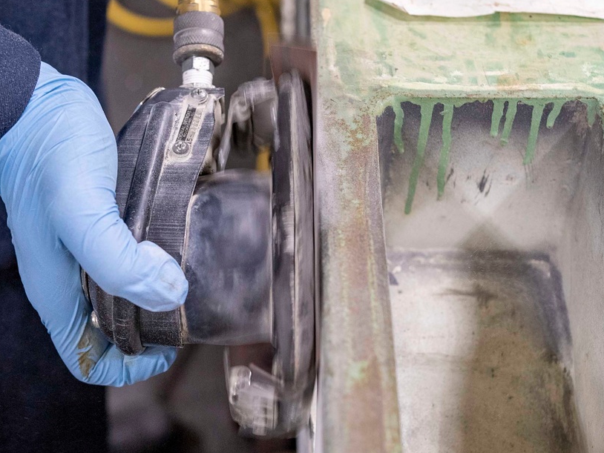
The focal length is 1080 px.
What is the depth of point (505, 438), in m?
0.464
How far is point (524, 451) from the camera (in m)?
0.460
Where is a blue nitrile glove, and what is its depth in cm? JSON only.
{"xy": [77, 229], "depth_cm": 41.3}
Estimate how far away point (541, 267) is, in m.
0.505
